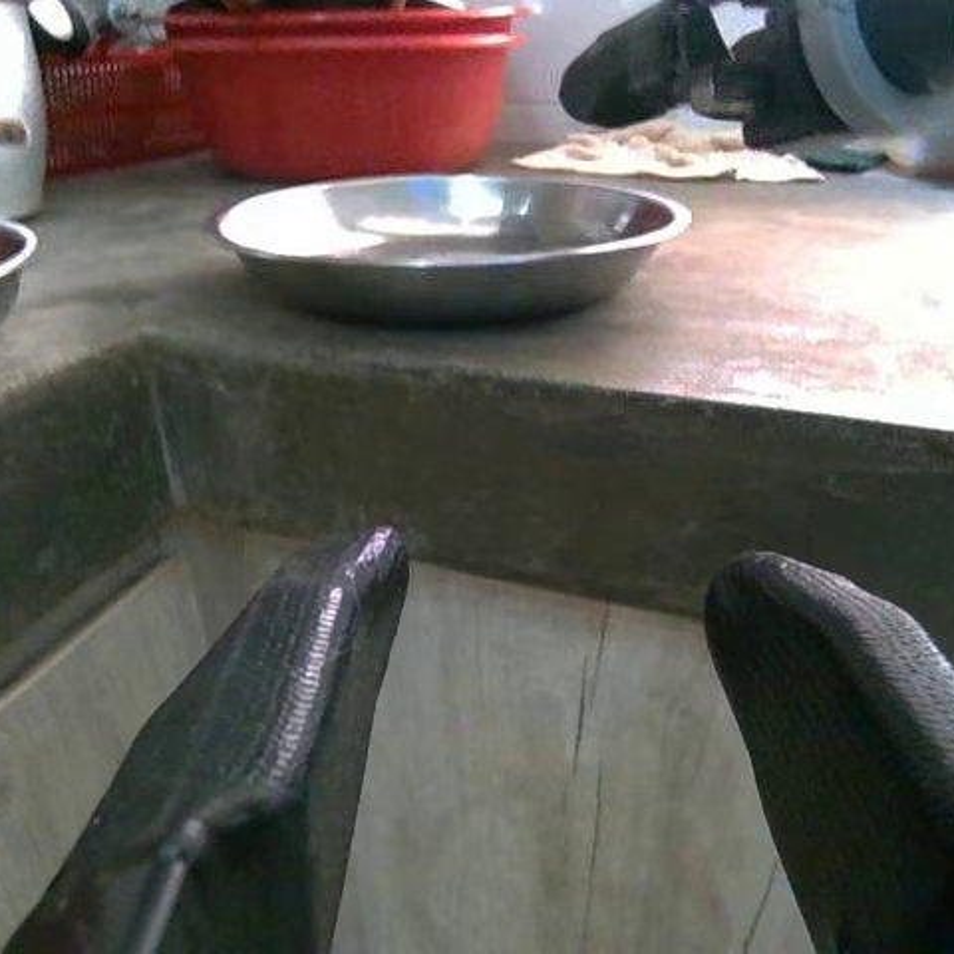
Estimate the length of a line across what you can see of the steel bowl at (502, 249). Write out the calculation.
True size ≈ 14.5 cm
Endpoints: (231, 249), (654, 249)
Apparent size = 654 - 231 = 423 px
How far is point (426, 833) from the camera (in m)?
0.407
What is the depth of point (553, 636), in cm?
31.0
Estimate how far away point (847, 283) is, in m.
0.340
